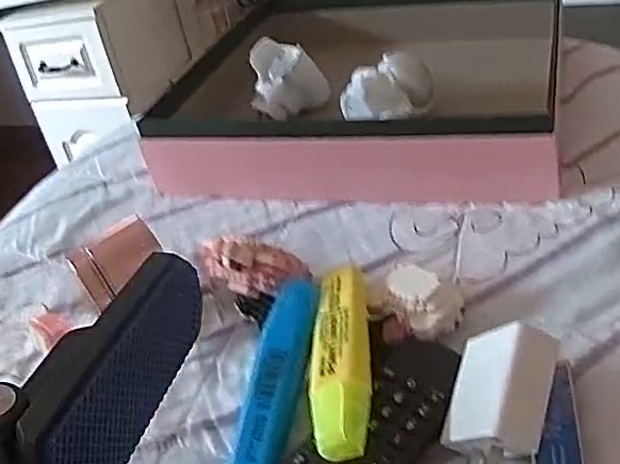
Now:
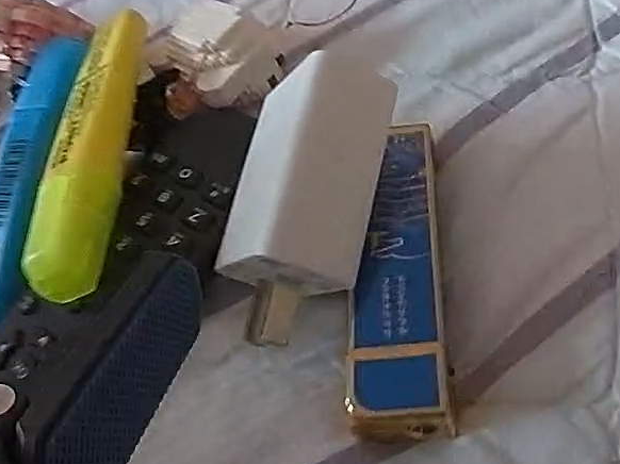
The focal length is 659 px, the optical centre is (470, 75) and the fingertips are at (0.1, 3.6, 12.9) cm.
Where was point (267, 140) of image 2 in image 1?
[478, 370]
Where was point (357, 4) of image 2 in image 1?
[506, 269]
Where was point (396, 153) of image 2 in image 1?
[554, 378]
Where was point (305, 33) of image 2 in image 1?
[472, 288]
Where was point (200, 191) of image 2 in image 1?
[423, 394]
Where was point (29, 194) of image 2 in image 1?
[294, 389]
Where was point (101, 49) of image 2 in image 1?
[337, 293]
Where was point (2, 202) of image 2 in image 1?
[266, 392]
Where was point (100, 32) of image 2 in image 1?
[327, 277]
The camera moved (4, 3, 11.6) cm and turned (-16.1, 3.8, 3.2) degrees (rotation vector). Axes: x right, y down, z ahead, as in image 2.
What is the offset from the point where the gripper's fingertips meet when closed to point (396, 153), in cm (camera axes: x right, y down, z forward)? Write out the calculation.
In image 1: (554, 378)
Lens distortion: too large to triangulate
Estimated depth ≈ 16.0 cm
Right of the camera = (x - centre x) × depth / focal length = (396 - 470) × 16.0 / 659 = -1.8 cm
Down from the camera = (y - centre y) × depth / focal length = (153 - 75) × 16.0 / 659 = 1.9 cm
From the fingertips = (right, down, depth) - fingertips = (-1.8, 1.9, 16.0) - (0.1, 3.6, 12.9) = (-1.9, -1.7, 3.1) cm
Between the fingers? no
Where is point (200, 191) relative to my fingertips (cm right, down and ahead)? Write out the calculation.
In image 1: (423, 394)
Lens distortion: too large to triangulate
Estimated depth ≈ 16.2 cm
Right of the camera ≈ -7.1 cm
Down from the camera ≈ 3.1 cm
From the fingertips = (right, down, depth) - fingertips = (-7.1, 3.1, 16.2) - (0.1, 3.6, 12.9) = (-7.2, -0.5, 3.3) cm
Between the fingers? no
